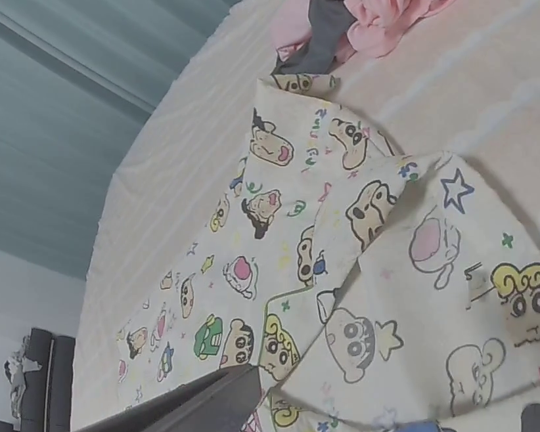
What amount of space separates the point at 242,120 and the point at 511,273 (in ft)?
1.443

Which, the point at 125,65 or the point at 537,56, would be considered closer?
the point at 537,56

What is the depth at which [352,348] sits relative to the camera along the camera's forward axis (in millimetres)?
204

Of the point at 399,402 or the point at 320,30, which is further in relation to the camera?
the point at 320,30

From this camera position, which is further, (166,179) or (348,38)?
(166,179)

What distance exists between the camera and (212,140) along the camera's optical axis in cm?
58.7

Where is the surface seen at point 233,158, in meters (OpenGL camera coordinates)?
(-0.050, 0.076, -0.474)

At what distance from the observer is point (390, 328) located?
0.554 ft

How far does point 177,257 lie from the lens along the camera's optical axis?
51.8 centimetres

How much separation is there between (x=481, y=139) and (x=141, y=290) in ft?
1.950

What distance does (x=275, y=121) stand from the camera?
0.300 metres

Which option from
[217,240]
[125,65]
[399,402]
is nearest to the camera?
[399,402]

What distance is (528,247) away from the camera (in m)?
0.127

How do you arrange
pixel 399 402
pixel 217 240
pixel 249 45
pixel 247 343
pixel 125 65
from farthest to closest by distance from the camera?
pixel 125 65, pixel 249 45, pixel 217 240, pixel 247 343, pixel 399 402

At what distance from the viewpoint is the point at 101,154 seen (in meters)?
1.832

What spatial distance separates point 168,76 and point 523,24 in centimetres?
161.1

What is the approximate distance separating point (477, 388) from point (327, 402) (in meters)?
0.104

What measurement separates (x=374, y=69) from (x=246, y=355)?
0.282 meters

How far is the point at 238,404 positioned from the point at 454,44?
274 mm

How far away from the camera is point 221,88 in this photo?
0.686m

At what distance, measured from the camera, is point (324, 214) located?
243mm

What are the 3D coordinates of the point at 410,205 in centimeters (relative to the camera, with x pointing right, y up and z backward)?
(8.7, 0.6, -20.3)

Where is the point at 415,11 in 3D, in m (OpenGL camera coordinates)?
(0.122, 0.192, -0.264)
